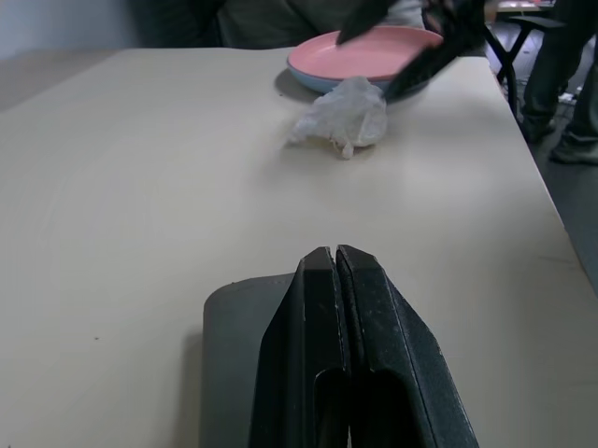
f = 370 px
(1) Camera-wise, the surface at (262, 288) or the blue plate @ (314, 81), which is closer?
Solution: surface at (262, 288)
(2) Tell me the distance from the viewpoint to the surface at (279, 178). Measure in centimetres. Number only.
Solution: 29.9
(3) Estimate depth: the surface at (280, 160). Measure in centimetres. Number only.
Solution: 32.2
(4) Where along the depth axis is the surface at (378, 138), counting from the camera? Measure in centimetres. Number only.
Solution: 32.1
(5) What is the depth value of the surface at (370, 332)? Measure in centimetres. Number only.
Solution: 6.3
(6) Okay, the surface at (519, 193) versus the surface at (417, 147): which one's closer to the camera?
Solution: surface at (519, 193)
(7) If you measured straight from the surface at (417, 147) to the blue plate @ (314, 81) with a ruler, what would you get? Measure in centimetres. Number only.
Solution: 15.0
